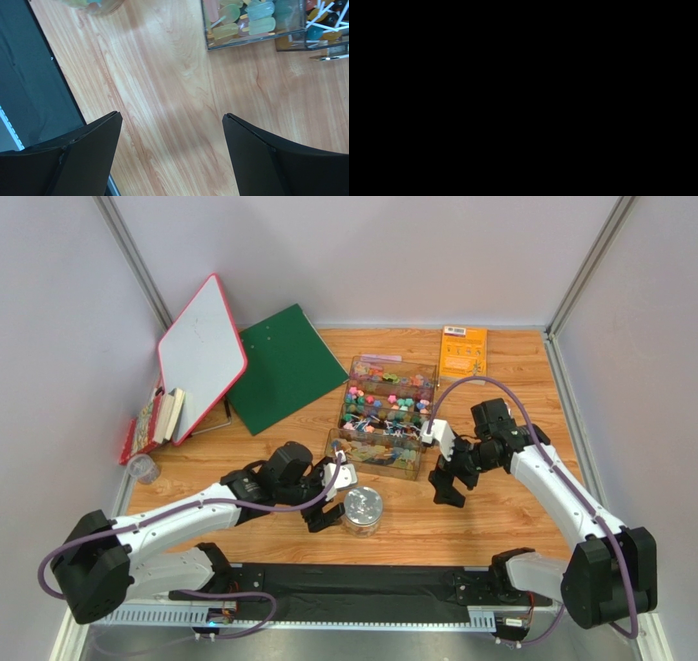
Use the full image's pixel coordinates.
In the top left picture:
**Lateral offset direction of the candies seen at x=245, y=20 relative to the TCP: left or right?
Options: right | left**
right

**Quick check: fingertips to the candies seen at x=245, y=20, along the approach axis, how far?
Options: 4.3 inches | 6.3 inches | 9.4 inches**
4.3 inches

